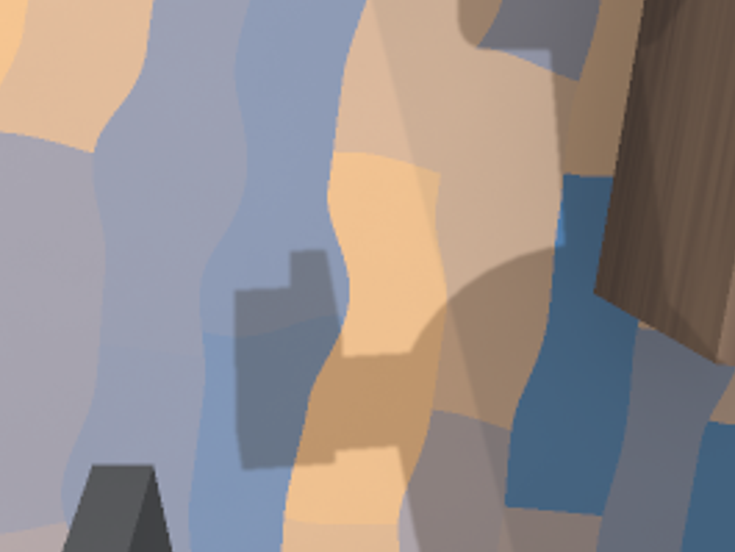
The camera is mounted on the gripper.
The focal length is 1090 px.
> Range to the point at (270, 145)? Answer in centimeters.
21.3
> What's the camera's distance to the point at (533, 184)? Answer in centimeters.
22.0
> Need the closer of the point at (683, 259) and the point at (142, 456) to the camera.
point at (683, 259)
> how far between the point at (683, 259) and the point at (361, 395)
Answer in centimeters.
7.3
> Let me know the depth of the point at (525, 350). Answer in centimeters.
22.6
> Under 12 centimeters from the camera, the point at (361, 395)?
no
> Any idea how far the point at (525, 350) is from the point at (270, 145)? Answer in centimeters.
6.8
